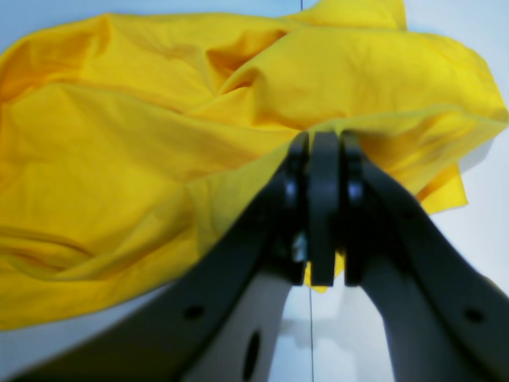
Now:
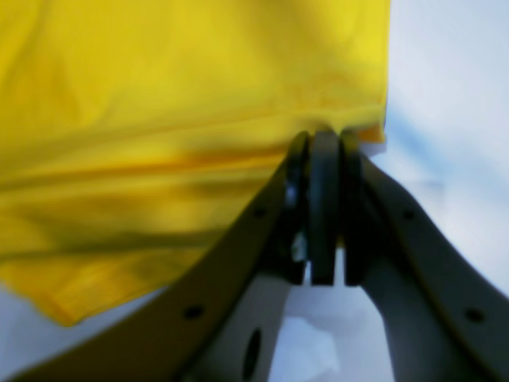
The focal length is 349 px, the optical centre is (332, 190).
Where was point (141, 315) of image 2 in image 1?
on the gripper
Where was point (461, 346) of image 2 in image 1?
on the gripper
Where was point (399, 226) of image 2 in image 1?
on the gripper
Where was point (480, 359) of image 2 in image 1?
on the gripper
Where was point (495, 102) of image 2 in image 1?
out of view
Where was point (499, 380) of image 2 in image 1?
on the gripper
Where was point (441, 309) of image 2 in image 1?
on the gripper
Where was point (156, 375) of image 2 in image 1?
on the gripper
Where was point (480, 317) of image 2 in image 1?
on the gripper
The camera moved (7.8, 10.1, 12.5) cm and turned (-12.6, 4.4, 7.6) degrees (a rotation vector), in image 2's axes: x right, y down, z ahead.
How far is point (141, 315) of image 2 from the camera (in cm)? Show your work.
Same point in image 1: it moves with the camera, so can't triangulate
Depth ≈ 5.7 cm
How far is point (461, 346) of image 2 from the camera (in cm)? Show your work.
Same point in image 1: it moves with the camera, so can't triangulate
Depth ≈ 5.2 cm
